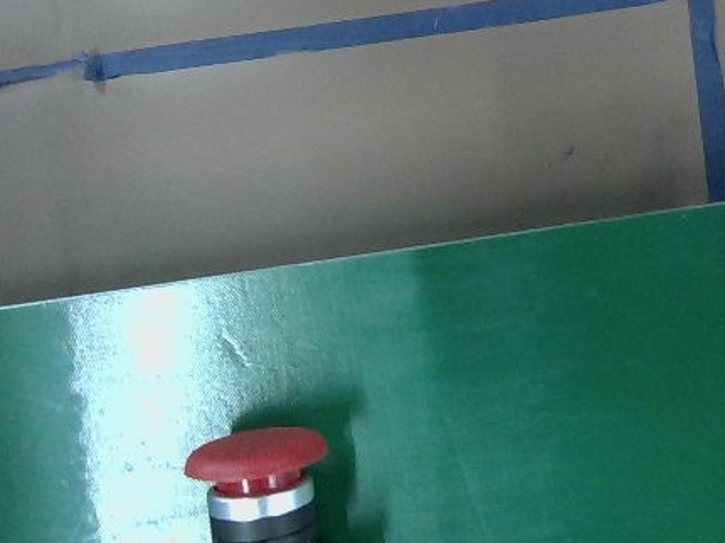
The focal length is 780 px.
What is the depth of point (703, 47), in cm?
29.6
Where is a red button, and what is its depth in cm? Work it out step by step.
Pixel: (261, 461)
Endpoints: (185, 469), (324, 455)
Size in pixels = sqrt((324 - 185)**2 + (469 - 455)**2) = 140 px
Actual size ~ 4.0 cm
Distance = focal length * actual size / size in pixels = 780 * 4.0 / 140 = 22.3 cm
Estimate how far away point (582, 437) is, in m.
0.232
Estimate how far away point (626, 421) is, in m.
0.231
